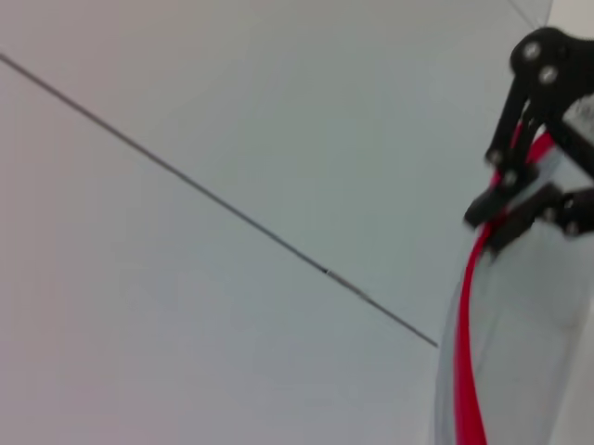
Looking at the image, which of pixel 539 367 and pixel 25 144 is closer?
pixel 25 144

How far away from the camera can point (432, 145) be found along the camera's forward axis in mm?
517

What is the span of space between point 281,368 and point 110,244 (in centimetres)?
14.7

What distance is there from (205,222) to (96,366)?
11.1 cm

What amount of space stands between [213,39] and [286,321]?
205mm

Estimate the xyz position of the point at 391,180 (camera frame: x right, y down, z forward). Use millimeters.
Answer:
(85, -38, 481)

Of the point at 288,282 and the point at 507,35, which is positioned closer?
the point at 288,282

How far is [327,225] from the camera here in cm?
43.6

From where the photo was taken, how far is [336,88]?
45.7 centimetres

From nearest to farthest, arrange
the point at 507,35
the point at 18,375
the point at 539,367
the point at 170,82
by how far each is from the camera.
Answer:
the point at 18,375 < the point at 170,82 < the point at 539,367 < the point at 507,35

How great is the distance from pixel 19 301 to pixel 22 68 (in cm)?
13.1

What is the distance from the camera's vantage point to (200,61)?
15.27 inches

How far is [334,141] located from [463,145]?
0.527ft

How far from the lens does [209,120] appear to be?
386mm

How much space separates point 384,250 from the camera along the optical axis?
467mm

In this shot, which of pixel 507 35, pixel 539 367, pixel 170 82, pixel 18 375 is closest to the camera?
pixel 18 375

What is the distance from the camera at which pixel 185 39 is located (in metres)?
0.382

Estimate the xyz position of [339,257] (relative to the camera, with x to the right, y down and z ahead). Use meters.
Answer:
(0.038, 0.025, 0.439)

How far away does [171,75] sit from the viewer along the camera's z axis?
0.374 meters

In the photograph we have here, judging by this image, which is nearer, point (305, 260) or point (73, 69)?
point (73, 69)

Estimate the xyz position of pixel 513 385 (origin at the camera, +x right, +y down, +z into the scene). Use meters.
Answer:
(0.182, 0.132, 0.468)

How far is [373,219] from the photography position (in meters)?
0.464

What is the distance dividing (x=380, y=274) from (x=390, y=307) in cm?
2.8
